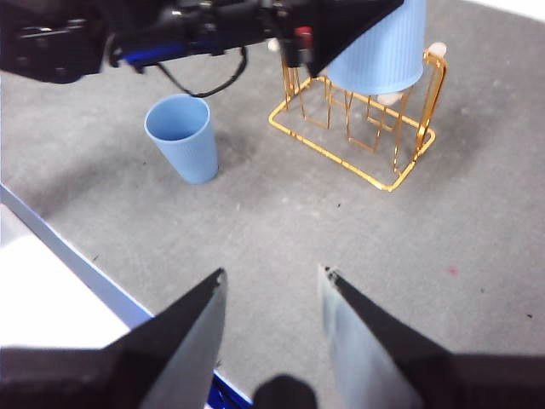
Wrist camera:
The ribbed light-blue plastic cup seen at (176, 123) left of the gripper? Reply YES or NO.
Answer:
YES
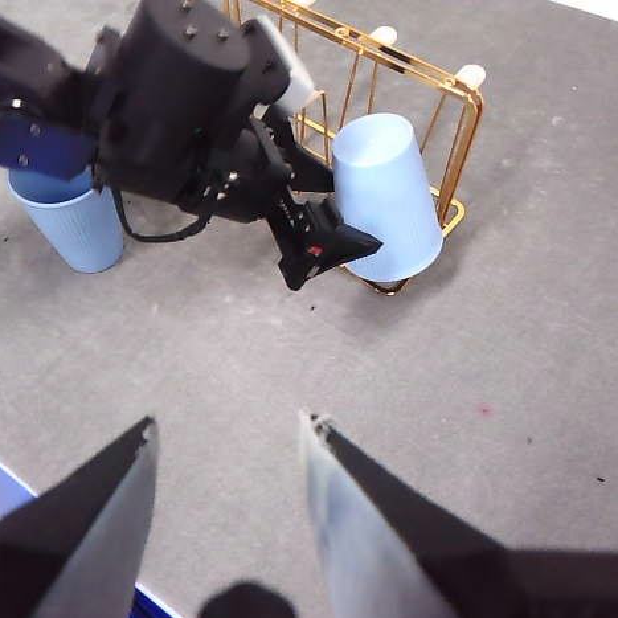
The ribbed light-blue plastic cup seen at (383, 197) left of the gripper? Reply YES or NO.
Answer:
NO
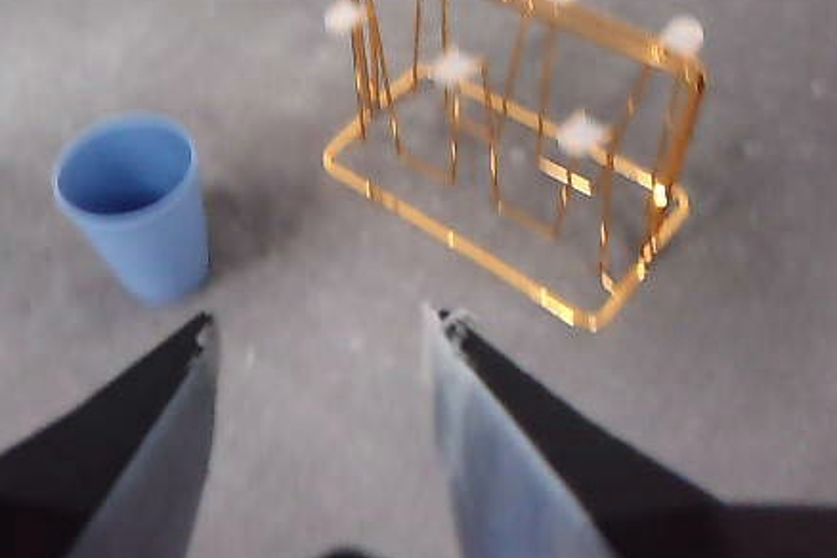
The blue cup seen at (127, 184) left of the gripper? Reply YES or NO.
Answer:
YES
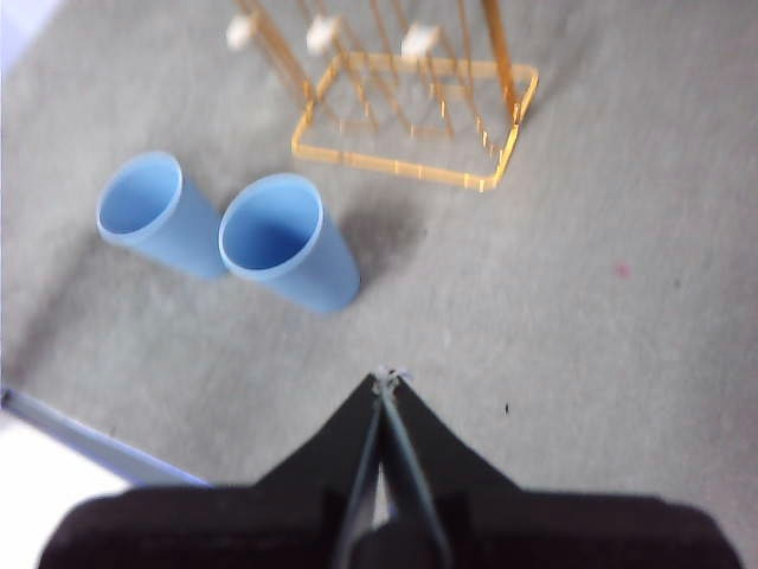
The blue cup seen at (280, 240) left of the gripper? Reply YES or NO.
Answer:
YES
